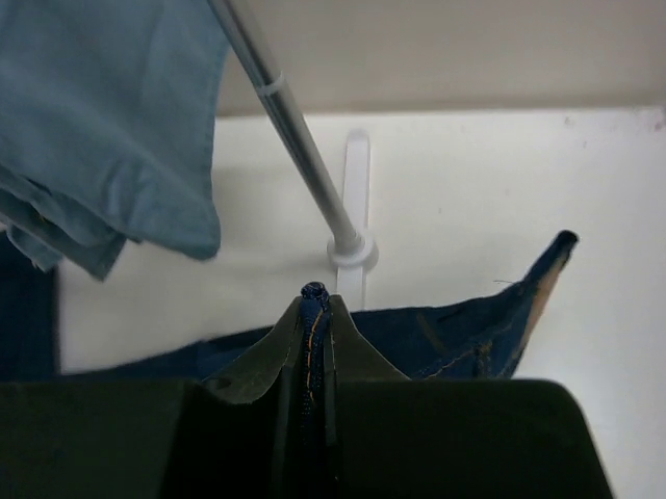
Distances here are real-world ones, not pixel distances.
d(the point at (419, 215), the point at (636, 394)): 10.9 inches.
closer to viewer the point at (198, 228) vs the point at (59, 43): The point at (59, 43).
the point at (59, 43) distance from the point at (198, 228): 5.5 inches.
